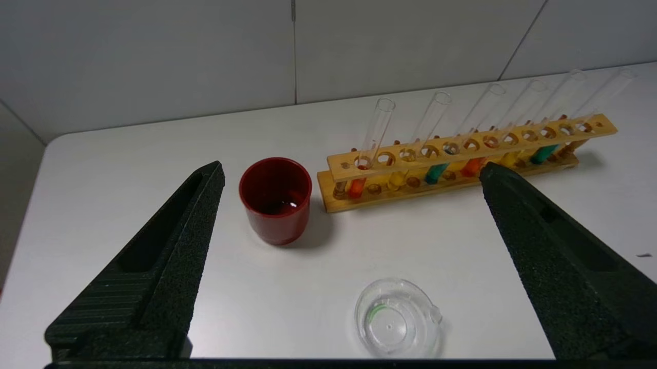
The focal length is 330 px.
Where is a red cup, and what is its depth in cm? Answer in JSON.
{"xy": [274, 182], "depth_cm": 42.4}
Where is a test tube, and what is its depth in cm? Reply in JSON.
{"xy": [437, 108], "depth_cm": 33.7}
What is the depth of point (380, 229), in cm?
45.3
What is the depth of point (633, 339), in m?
0.064
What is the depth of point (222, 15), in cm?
42.4
